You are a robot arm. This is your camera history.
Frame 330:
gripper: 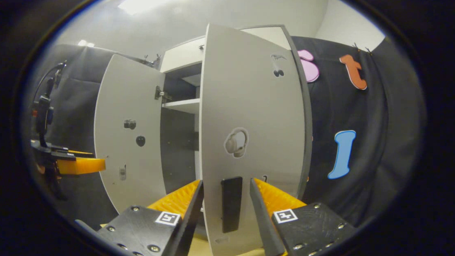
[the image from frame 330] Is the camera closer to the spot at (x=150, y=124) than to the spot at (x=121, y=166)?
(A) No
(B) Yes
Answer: A
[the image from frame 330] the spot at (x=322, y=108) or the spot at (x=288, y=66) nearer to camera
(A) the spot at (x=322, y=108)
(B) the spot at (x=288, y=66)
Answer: B
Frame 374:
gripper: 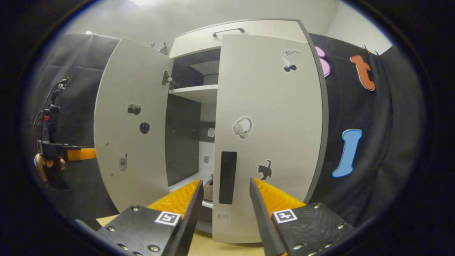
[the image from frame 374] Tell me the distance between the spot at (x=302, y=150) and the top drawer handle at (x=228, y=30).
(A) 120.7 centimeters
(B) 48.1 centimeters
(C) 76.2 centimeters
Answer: B
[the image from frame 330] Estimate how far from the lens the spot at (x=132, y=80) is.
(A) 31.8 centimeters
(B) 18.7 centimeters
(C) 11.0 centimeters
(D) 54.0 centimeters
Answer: A
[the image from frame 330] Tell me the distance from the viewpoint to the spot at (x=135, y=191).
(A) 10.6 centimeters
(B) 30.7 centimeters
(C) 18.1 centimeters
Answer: B
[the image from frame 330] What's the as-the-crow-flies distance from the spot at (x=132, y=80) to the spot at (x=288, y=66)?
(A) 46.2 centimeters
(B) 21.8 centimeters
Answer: A
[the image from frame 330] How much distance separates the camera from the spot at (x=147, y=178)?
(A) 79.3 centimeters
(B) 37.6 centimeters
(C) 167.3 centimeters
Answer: B
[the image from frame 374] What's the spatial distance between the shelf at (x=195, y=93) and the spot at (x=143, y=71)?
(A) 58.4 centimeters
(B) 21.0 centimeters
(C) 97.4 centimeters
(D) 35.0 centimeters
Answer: B
